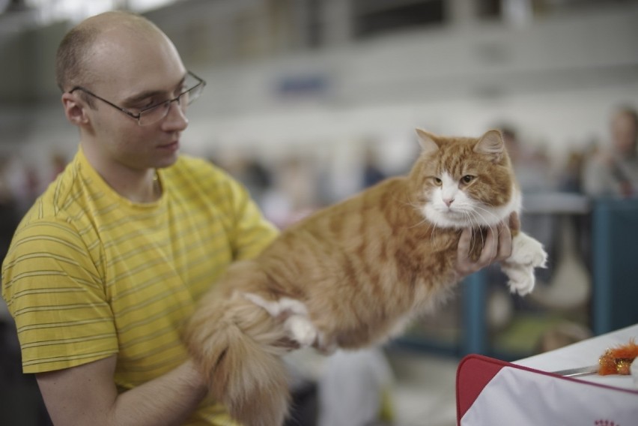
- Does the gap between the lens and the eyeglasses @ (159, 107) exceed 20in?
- Yes
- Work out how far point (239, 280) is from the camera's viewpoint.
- About 114.0cm.
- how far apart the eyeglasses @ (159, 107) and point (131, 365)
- 36.3cm or so.
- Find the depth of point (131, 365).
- 109.9cm, roughly.
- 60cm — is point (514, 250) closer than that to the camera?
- No
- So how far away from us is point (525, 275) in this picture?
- Somewhere near 103.5cm.
